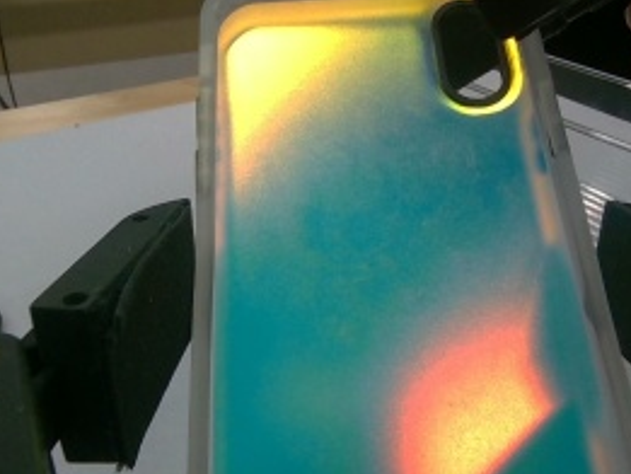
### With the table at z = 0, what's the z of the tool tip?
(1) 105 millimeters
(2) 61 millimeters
(1) 105 millimeters

